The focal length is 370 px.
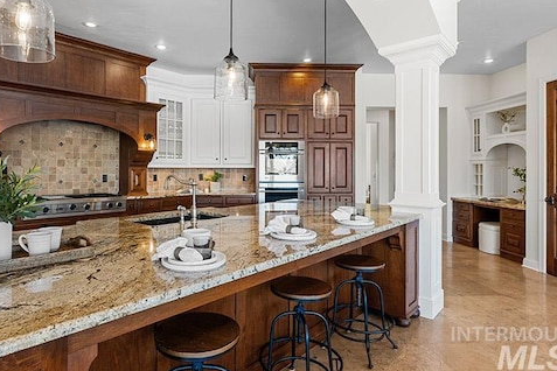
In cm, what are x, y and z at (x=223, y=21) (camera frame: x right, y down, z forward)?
(-60, -178, 382)

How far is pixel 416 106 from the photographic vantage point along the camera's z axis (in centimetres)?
323

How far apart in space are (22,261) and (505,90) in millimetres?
6863

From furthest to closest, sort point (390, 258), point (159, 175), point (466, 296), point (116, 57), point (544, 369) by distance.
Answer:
point (159, 175), point (116, 57), point (466, 296), point (390, 258), point (544, 369)

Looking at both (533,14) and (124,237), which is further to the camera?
(533,14)

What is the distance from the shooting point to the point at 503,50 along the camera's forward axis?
5.10 m

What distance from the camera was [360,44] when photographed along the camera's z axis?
15.1ft

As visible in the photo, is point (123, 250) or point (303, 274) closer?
point (123, 250)

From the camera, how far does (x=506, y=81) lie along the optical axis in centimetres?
605

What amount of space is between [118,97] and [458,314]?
4477mm

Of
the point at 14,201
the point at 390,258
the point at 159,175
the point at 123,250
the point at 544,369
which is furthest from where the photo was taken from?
the point at 159,175

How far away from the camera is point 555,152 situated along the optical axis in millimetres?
4428

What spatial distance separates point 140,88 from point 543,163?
5164 millimetres

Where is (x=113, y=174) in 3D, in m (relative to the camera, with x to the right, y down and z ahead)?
(-2.38, -0.16, 5.08)

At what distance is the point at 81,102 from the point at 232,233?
319 centimetres

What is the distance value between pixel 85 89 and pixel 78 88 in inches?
3.4

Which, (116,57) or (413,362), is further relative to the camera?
(116,57)

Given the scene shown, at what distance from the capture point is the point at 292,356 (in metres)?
2.31

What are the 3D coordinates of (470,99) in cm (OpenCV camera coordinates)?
(323, -148, 642)

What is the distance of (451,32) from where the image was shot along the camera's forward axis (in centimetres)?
319

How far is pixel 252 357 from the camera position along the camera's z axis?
2.18 m

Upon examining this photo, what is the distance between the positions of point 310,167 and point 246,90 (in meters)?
2.63

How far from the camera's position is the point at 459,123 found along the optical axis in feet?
21.0
